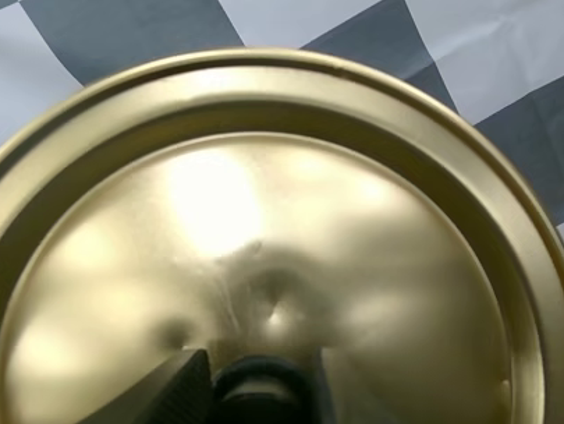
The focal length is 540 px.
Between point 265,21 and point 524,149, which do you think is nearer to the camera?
point 265,21

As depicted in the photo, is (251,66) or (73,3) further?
(73,3)

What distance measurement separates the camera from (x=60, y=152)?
146mm

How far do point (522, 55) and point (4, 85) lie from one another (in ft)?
1.667

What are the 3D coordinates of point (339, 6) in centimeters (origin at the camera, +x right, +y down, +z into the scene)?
(5.6, -19.7, 52.5)

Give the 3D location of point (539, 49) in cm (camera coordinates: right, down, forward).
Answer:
(26.2, -16.5, 53.7)

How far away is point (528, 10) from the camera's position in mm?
524

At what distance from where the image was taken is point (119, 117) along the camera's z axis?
0.483 feet

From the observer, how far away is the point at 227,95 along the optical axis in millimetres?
147

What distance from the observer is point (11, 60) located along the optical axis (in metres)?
0.525

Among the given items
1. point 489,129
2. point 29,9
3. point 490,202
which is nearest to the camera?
point 490,202

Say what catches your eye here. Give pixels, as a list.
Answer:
- round brass-coloured metal lid (283, 221)

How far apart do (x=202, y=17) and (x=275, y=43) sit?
7.2cm

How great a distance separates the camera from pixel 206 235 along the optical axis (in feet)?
0.485

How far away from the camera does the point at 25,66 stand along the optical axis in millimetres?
528

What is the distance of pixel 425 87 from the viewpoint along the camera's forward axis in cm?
55.1

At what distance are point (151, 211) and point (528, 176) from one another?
53.1cm
